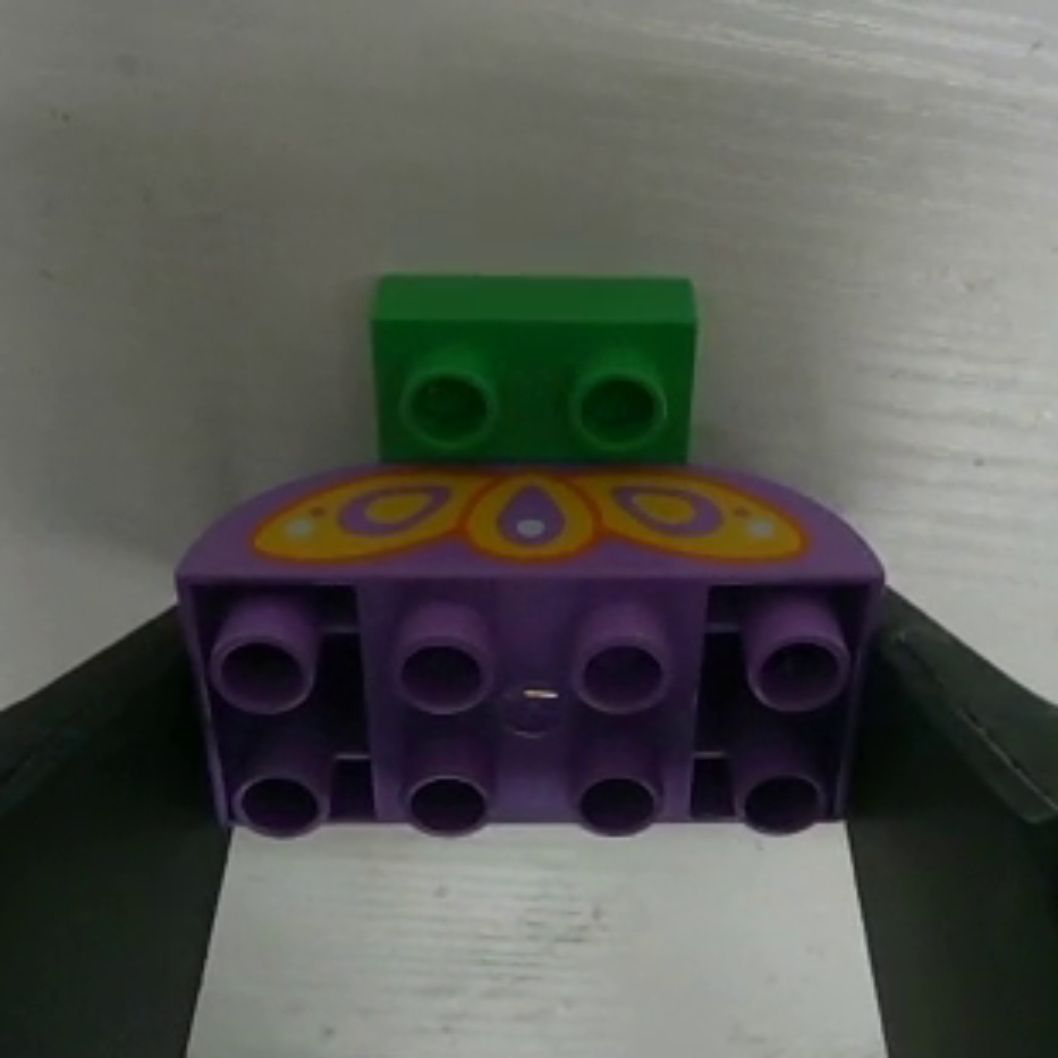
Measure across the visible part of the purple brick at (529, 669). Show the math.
Physical size ≈ 3.4 cm
Edges: (528, 470), (530, 820)
Apparent size = √((530 − 528)² + (820 − 470)²) = 350 px
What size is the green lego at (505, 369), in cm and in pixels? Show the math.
Physical size ≈ 3.0 cm
Edges: (375, 369), (692, 369)
Apparent size = 692 − 375 = 317 px
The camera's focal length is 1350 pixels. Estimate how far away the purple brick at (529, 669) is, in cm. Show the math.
Distance from the camera = focal length × physical size ÷ apparent size = 1350 × 3.4 ÷ 350 = 13.1 cm
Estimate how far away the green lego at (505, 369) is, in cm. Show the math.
Distance from the camera = focal length × physical size ÷ apparent size = 1350 × 3.0 ÷ 317 = 12.8 cm
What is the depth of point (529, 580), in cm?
11.8
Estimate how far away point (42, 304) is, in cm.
13.5
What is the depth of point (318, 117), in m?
0.125
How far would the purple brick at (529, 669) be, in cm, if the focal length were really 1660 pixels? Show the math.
Distance from the camera = focal length × physical size ÷ apparent size = 1660 × 3.4 ÷ 350 = 16.1 cm
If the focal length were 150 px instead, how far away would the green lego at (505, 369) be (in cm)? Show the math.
Distance from the camera = focal length × physical size ÷ apparent size = 150 × 3.0 ÷ 317 = 1.4 cm
